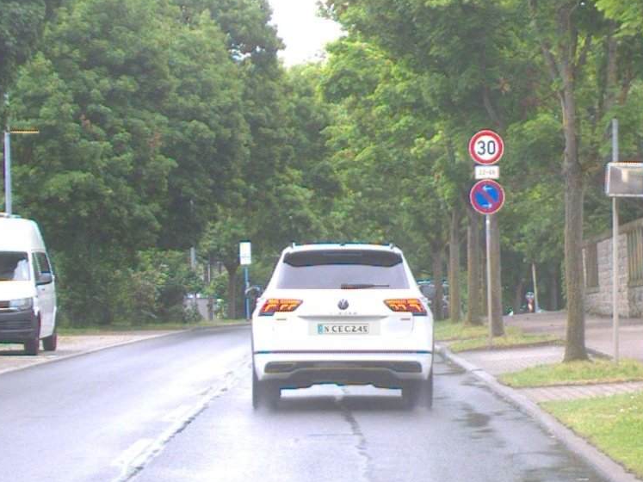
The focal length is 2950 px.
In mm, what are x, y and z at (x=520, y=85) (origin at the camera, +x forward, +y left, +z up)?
(53788, -3623, 2815)

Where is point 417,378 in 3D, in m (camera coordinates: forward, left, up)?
(28.36, -0.92, -1.32)

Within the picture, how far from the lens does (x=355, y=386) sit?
27.9 metres

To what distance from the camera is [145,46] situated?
7976cm

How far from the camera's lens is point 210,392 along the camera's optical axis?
29.7m

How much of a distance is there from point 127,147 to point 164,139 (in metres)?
2.51

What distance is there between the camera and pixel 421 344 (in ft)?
93.1

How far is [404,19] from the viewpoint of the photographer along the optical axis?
177ft

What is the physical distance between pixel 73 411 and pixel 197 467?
6903 millimetres

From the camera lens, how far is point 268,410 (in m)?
26.5

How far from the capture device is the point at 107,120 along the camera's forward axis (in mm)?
77999

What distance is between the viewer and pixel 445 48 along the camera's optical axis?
178 feet

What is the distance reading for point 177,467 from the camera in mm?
19725

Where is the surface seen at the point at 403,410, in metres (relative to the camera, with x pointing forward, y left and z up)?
(26.71, -0.74, -1.53)
